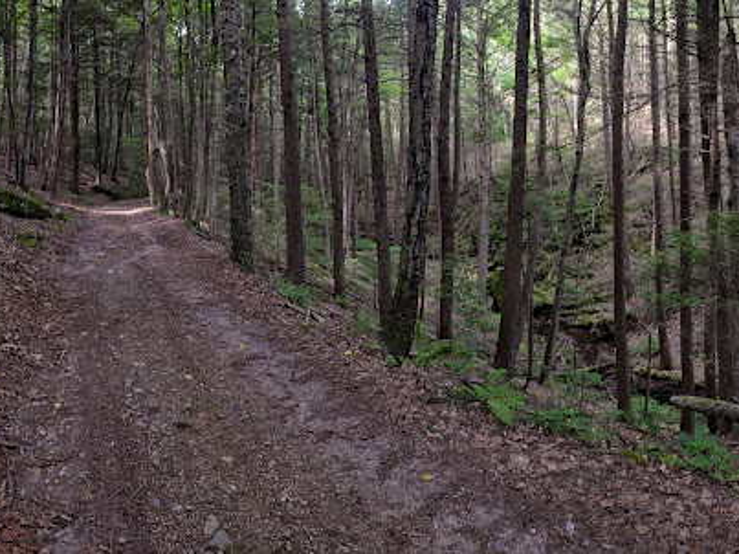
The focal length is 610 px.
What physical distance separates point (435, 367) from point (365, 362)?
1648 mm

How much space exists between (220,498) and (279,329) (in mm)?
4574

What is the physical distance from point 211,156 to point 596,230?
16.2 m

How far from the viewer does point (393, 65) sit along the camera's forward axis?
28.9 m

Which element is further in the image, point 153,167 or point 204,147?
point 153,167

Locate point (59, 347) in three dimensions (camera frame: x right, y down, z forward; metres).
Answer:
(-4.22, 0.96, 8.45)

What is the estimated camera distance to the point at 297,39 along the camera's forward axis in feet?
66.2

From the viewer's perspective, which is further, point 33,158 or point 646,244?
point 33,158

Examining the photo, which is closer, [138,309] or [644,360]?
[138,309]

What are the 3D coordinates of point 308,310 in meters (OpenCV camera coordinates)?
(-1.12, 0.63, 11.37)

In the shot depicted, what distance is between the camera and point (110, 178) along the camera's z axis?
1422 inches

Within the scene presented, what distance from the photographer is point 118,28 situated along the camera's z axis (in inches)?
996

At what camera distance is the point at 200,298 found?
1131 centimetres

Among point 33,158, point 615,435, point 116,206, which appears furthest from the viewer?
point 33,158

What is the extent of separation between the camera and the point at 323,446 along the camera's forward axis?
255 inches

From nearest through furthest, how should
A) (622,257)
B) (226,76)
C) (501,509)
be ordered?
(501,509), (622,257), (226,76)

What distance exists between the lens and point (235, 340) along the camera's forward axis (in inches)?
367

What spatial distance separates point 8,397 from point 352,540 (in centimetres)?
417

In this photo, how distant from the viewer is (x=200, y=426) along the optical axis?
6.68 metres

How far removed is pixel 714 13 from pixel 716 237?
4033mm

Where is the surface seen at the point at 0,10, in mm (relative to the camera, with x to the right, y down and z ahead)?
(-12487, -9047, 21060)

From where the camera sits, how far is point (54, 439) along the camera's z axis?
614 cm

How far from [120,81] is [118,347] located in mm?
29148
